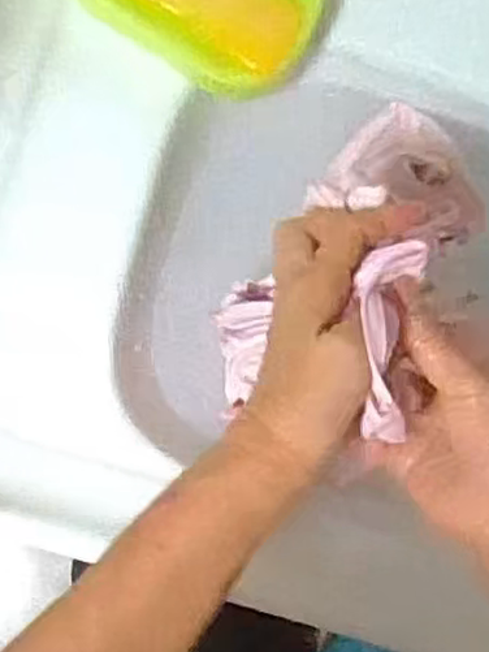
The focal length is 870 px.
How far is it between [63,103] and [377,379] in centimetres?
30.9

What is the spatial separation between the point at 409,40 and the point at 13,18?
25.5 cm

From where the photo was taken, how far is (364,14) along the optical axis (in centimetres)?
60.7

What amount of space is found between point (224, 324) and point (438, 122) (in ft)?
0.718

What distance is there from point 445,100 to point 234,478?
0.370 meters

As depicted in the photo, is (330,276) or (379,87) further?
(379,87)

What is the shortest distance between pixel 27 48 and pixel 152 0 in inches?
3.24

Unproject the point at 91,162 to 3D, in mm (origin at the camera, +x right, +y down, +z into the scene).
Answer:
(-98, -103, 580)

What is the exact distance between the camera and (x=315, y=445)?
0.367 m

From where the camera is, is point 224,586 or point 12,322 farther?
point 12,322

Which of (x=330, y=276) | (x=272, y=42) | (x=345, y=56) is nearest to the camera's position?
(x=330, y=276)

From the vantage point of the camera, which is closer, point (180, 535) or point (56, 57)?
point (180, 535)

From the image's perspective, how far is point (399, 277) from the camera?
0.399 m

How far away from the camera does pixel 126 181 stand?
593mm

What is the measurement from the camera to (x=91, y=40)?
572mm

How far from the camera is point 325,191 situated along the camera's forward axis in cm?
46.8

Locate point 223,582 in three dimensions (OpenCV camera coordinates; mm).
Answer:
(-9, 107, 354)

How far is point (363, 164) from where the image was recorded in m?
0.617

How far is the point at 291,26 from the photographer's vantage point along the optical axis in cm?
54.0

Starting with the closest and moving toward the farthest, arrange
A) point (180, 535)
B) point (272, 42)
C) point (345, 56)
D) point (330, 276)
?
1. point (180, 535)
2. point (330, 276)
3. point (272, 42)
4. point (345, 56)

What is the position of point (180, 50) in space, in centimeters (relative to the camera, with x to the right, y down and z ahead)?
(-3.7, -15.8, 53.6)

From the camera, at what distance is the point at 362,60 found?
0.612m

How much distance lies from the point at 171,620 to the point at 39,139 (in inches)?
13.20
